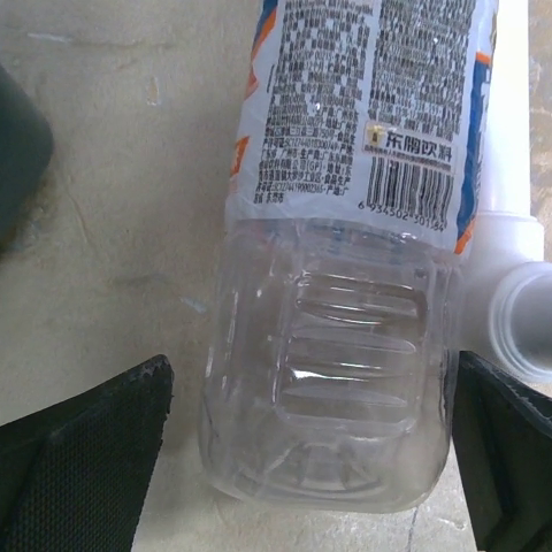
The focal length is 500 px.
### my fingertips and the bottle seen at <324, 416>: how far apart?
0.036 m

